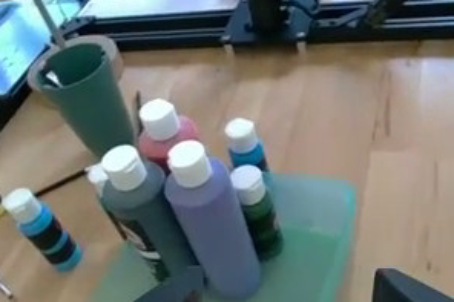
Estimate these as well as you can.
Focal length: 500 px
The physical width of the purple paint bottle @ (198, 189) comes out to 4.6 centimetres.
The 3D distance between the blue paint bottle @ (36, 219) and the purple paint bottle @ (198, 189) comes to 19.7 centimetres.
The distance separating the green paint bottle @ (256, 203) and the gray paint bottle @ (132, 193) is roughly 10.5 centimetres.
